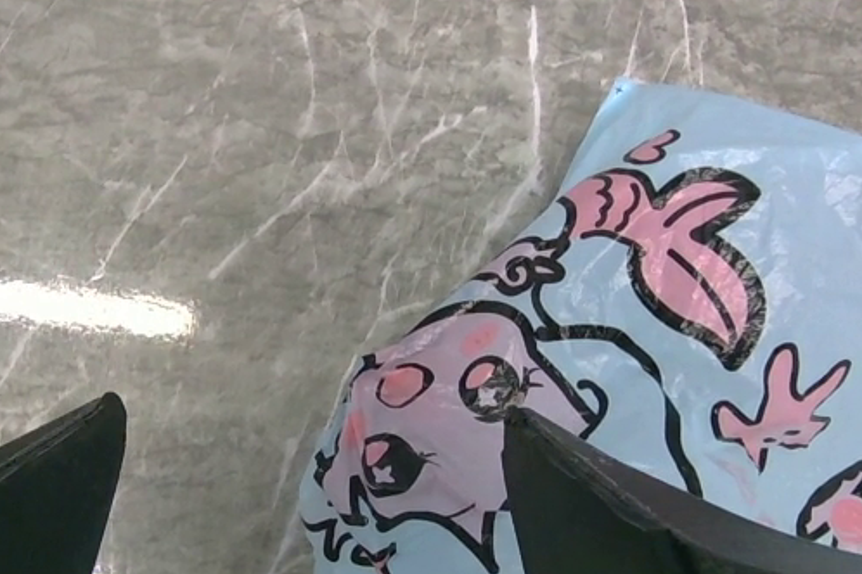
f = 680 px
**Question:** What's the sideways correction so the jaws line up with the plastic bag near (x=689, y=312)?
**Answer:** 12.4 cm right to line up with the plastic bag near (x=689, y=312).

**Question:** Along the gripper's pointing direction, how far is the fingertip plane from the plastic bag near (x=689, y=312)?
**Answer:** I'd say 7.3 cm.

